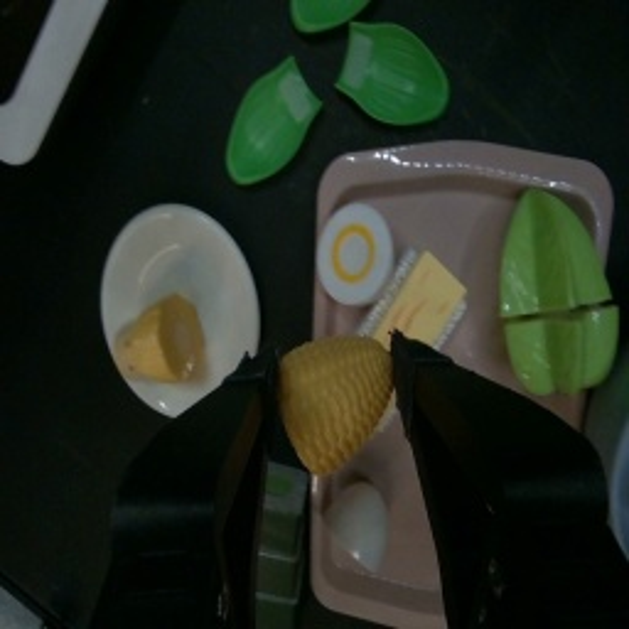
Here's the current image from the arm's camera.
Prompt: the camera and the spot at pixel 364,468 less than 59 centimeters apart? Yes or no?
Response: Yes

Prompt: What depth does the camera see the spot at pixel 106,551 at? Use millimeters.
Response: 307 millimeters

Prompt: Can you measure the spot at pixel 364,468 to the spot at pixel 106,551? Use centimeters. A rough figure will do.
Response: 22 centimeters

